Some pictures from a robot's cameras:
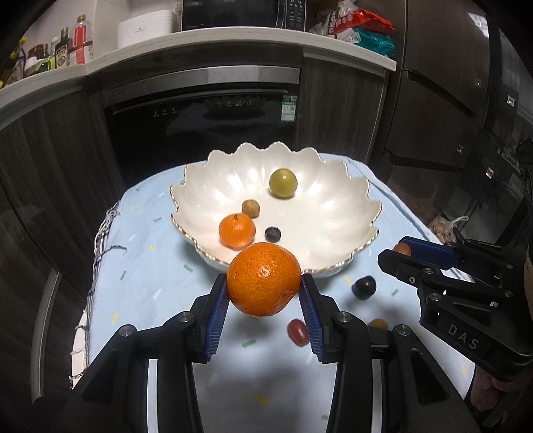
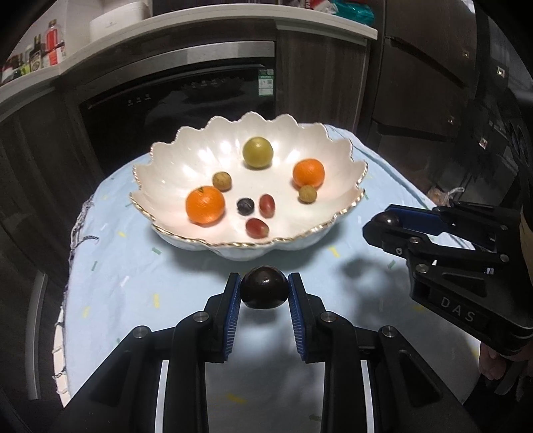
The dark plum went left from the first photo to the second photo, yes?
yes

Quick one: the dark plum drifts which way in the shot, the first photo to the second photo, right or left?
left

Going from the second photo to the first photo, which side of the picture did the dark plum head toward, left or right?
right

